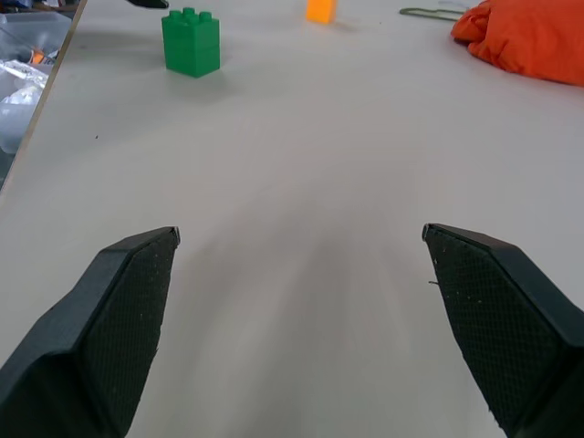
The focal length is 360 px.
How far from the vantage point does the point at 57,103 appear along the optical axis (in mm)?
224

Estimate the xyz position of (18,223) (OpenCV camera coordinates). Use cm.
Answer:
(-11.0, 0.2, 14.5)

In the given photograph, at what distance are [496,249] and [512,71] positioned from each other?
0.43m

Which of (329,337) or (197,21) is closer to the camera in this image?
(329,337)

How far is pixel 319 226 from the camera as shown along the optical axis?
0.16 metres

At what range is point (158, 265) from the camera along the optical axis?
87 millimetres

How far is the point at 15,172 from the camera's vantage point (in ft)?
0.56

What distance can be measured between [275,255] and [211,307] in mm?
35

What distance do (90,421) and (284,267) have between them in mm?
90

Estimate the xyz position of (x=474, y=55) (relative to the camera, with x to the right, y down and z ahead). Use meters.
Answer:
(0.233, -0.203, 0.444)

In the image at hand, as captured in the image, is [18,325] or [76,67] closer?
[18,325]

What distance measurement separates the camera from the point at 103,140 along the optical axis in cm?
20.0

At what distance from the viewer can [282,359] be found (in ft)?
0.38

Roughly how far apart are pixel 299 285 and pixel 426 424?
0.06 meters

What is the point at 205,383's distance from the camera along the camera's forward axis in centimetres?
10.5

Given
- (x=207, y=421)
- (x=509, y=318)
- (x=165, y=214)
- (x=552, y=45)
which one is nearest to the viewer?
(x=509, y=318)

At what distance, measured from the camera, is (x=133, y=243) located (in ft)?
0.27

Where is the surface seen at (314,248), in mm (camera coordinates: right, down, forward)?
(11, 13, 153)

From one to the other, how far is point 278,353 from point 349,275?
0.146 feet

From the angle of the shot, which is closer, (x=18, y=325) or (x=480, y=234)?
(x=480, y=234)

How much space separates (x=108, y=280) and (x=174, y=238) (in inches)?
1.38

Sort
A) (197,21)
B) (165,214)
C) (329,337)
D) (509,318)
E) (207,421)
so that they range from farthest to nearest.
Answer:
1. (197,21)
2. (165,214)
3. (329,337)
4. (207,421)
5. (509,318)

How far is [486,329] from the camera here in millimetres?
73
